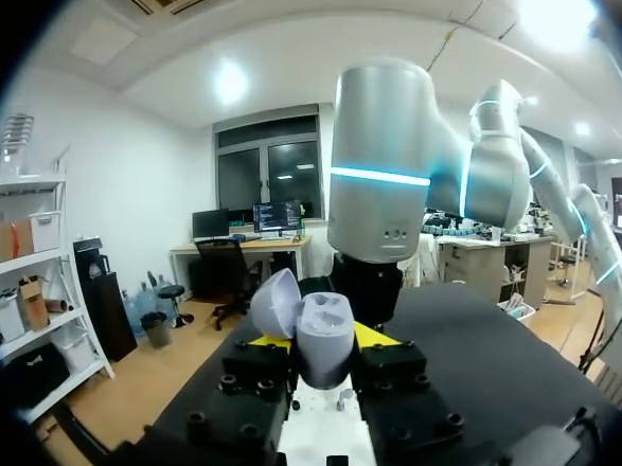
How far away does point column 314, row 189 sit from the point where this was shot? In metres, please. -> 2.978 metres
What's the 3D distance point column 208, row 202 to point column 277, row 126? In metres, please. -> 1.523 metres
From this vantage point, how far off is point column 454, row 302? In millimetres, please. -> 499 millimetres
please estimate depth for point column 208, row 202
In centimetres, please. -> 312.7 centimetres
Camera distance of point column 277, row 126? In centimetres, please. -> 295.6 centimetres
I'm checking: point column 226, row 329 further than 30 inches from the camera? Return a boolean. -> true
